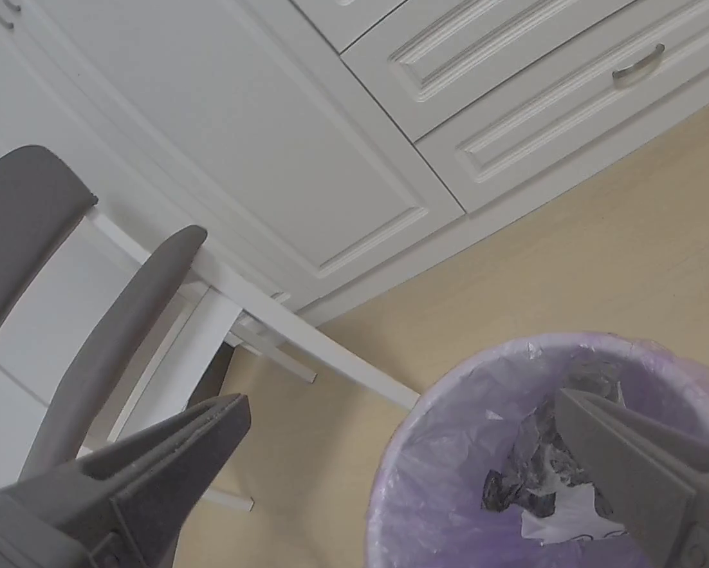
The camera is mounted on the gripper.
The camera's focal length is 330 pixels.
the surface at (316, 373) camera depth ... 80.3 cm
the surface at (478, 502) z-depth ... 23.1 cm
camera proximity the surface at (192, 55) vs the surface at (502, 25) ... the surface at (502, 25)
